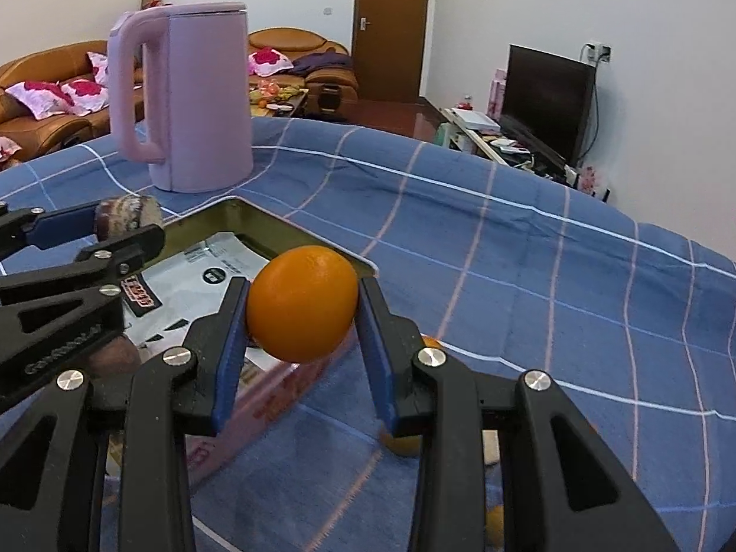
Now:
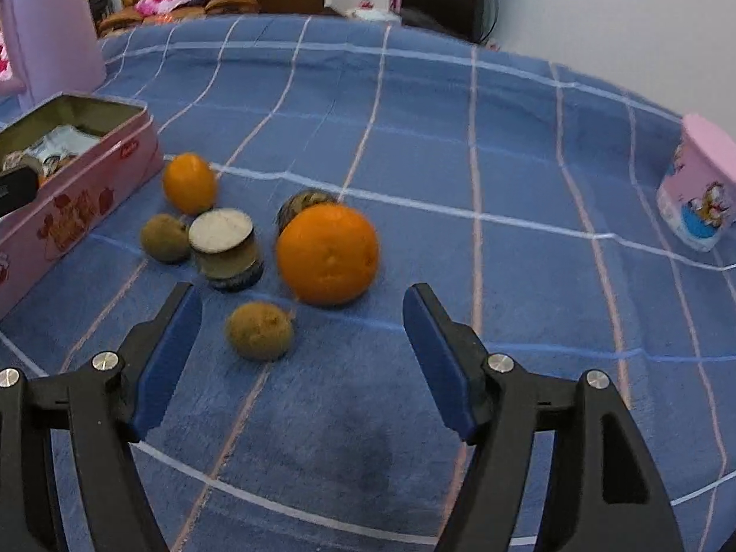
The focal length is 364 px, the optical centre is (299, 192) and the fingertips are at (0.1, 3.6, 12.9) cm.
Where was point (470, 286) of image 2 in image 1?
[630, 465]
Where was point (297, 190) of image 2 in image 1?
[517, 375]
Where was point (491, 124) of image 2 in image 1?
[640, 303]
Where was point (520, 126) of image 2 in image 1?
[662, 305]
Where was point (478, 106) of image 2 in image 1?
[634, 284]
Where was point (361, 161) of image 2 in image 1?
[553, 341]
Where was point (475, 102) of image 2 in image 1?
[632, 280]
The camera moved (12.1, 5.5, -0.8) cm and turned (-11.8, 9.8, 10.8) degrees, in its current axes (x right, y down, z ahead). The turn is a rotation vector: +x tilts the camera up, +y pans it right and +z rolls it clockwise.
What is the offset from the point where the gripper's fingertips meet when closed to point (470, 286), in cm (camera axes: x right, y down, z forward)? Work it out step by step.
In image 1: (630, 465)
Lens distortion: too large to triangulate
Depth by eye ≈ 17.0 cm
Right of the camera ≈ 8.9 cm
Down from the camera ≈ 4.9 cm
From the fingertips = (right, down, depth) − fingertips = (8.9, 4.9, 17.0) − (0.1, 3.6, 12.9) = (8.8, 1.3, 4.1) cm
Between the fingers? no
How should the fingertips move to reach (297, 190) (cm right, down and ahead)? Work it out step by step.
In image 1: (517, 375)
Lens distortion: too large to triangulate
Depth by eye ≈ 23.5 cm
Right of the camera = (x − centre x) × depth ÷ focal length = (297 − 299) × 23.5 ÷ 364 = -0.1 cm
Down from the camera = (y − centre y) × depth ÷ focal length = (190 − 192) × 23.5 ÷ 364 = -0.1 cm
From the fingertips = (right, down, depth) − fingertips = (-0.1, -0.1, 23.5) − (0.1, 3.6, 12.9) = (-0.2, -3.7, 10.6) cm
Between the fingers? no
